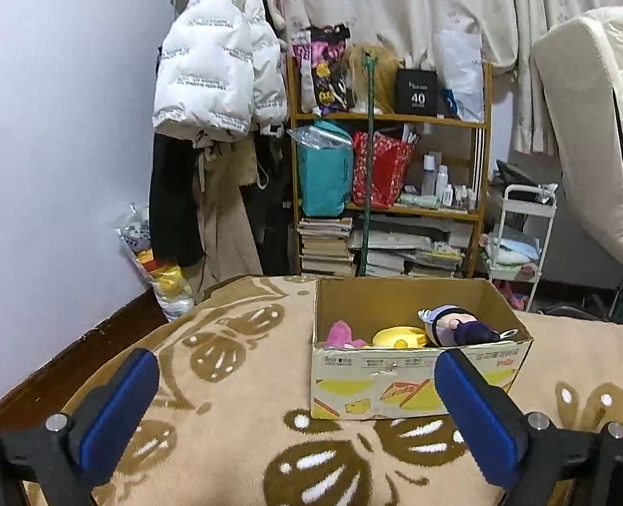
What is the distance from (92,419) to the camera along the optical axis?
0.060 m

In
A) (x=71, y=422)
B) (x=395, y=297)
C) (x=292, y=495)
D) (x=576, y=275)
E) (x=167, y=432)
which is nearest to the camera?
(x=71, y=422)

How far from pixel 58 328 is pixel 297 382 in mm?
995

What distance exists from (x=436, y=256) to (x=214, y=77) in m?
0.961

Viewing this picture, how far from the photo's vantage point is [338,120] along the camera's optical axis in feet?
3.568

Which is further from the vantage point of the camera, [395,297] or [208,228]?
[208,228]

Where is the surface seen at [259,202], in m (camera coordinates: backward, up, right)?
(-1.274, 0.200, -0.206)

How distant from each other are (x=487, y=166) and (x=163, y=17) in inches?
57.11

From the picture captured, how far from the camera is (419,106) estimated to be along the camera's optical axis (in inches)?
38.78

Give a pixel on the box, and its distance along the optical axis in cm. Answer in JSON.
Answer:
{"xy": [408, 389], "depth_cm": 31.4}

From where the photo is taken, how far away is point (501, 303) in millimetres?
371

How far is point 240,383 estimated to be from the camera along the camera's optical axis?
0.403 meters

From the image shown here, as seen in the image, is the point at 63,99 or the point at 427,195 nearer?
the point at 63,99

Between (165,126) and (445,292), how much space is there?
0.757 metres

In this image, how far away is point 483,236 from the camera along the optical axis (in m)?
1.046

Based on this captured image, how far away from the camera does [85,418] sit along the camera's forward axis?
0.196ft

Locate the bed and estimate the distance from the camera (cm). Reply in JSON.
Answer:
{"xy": [249, 442], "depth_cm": 31.2}

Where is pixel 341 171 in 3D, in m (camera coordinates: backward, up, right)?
(-1.088, 0.277, 0.103)

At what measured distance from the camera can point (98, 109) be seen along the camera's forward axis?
2.986 feet
